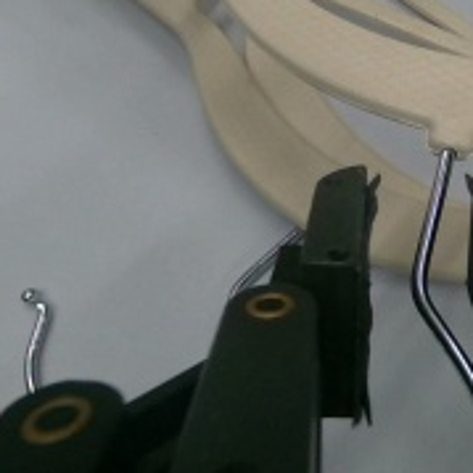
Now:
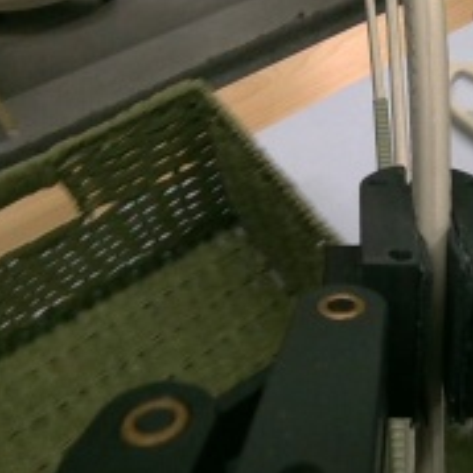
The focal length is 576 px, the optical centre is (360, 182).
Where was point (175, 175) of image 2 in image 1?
out of view
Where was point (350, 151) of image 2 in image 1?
out of view
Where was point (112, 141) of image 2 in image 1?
out of view
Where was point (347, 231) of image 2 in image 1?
out of view
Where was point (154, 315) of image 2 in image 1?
out of view
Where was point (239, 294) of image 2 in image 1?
out of view
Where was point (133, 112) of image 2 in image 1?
out of view
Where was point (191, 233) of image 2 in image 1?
out of view
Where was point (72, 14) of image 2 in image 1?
out of view
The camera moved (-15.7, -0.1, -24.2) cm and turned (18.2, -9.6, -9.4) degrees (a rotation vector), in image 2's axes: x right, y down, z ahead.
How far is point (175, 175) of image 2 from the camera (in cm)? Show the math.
Same point in image 1: out of view, so can't triangulate
Depth ~ 35.6 cm
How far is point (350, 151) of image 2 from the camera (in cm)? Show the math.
Same point in image 1: out of view, so can't triangulate
Depth ~ 45.7 cm
